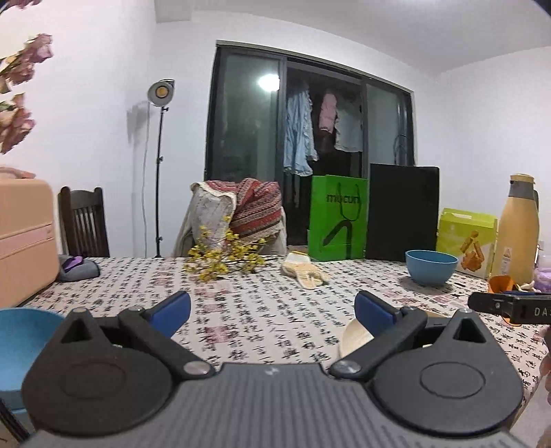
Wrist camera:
Prompt: Could you estimate how far pixel (245, 132) is from the camera? Tell me briefly.
Response: Estimated at 2.21 m.

Prompt: How far off is pixel (427, 103) from pixel (299, 409)? Tell me briefly.
Response: Close to 3.73 m.

Prompt: is pixel (427, 103) nearer to camera compared to pixel (299, 409)
Response: no

Prompt: Estimate how far pixel (475, 125) lies from pixel (231, 90) in the physical scene. Tell me briefly.
Response: Close to 2.73 m.

Prompt: Distance, pixel (85, 153) to pixel (245, 132)? Tell me briefly.
Response: Approximately 1.52 m.

